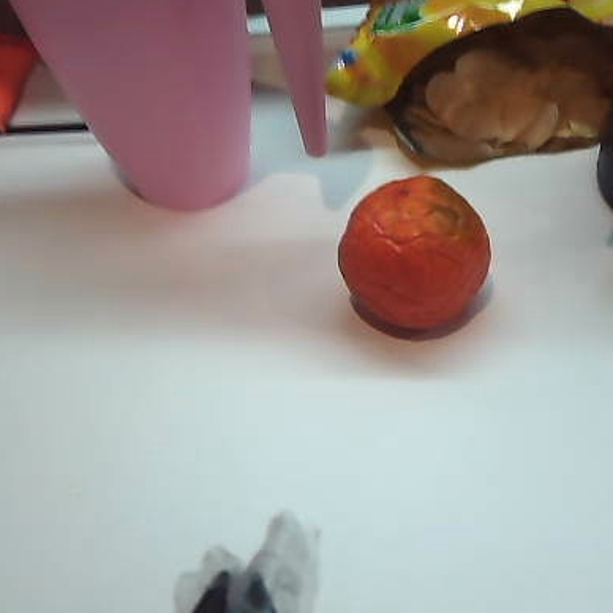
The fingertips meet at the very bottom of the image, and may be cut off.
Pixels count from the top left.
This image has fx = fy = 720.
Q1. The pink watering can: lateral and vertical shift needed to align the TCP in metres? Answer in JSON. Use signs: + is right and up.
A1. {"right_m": -0.085, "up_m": 0.019}

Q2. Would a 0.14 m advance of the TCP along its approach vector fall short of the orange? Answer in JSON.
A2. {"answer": true}

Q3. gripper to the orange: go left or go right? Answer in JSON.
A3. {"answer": "right"}

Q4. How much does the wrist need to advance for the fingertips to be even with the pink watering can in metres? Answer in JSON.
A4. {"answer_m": 0.317}

